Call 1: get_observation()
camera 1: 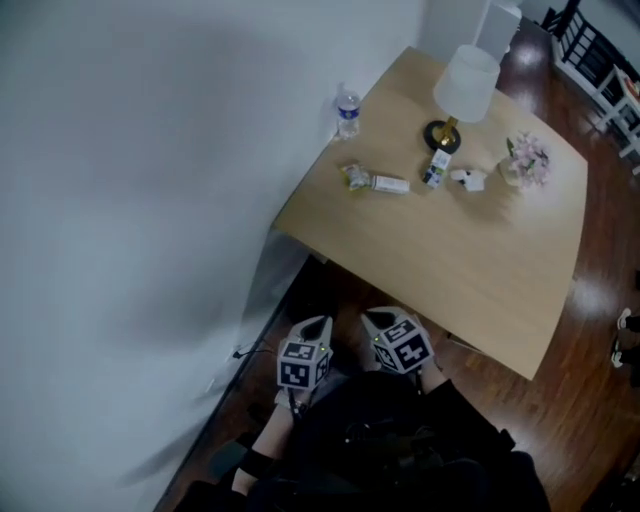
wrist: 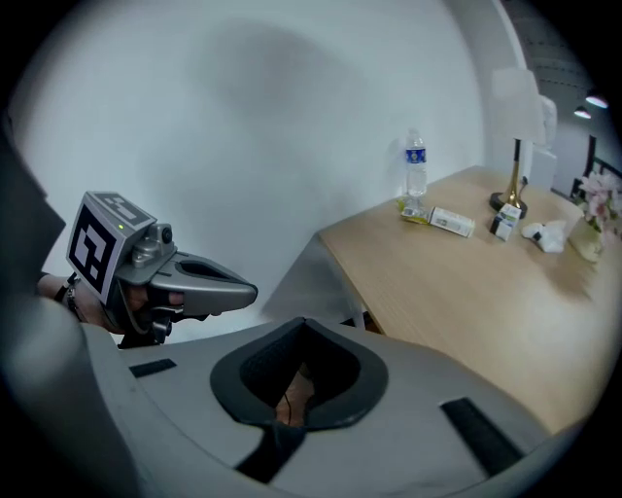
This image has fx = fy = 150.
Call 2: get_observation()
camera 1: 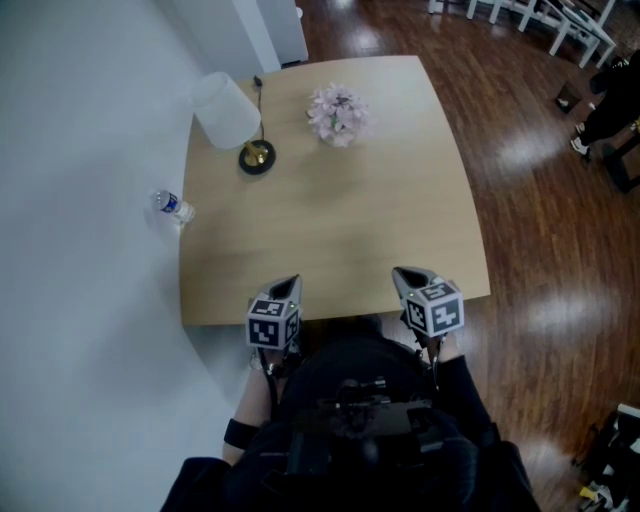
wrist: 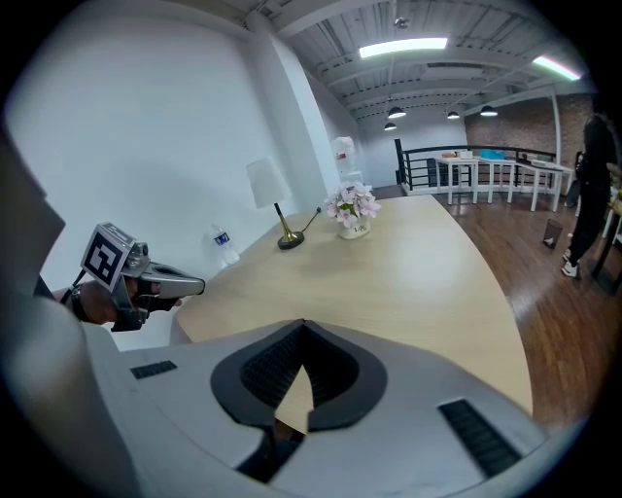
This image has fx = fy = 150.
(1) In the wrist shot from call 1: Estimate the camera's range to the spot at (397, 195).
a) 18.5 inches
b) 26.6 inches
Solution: a) 18.5 inches
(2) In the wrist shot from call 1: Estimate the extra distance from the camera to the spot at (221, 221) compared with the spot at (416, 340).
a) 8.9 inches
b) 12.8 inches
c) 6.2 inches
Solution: a) 8.9 inches
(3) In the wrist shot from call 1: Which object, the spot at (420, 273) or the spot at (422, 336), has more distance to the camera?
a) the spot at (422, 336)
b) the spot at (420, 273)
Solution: b) the spot at (420, 273)
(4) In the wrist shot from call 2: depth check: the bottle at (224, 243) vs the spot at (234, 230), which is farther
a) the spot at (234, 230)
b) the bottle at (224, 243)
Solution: a) the spot at (234, 230)
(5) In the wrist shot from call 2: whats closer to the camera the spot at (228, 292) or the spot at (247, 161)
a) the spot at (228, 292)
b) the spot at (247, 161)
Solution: a) the spot at (228, 292)
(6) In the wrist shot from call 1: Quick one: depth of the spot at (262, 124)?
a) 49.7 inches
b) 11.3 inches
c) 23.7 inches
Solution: b) 11.3 inches
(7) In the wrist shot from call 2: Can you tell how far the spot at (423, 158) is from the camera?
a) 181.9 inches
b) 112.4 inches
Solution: b) 112.4 inches
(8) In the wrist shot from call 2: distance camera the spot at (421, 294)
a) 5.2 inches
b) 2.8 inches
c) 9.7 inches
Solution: c) 9.7 inches
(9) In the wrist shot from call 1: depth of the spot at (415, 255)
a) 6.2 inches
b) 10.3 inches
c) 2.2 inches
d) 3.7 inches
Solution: b) 10.3 inches
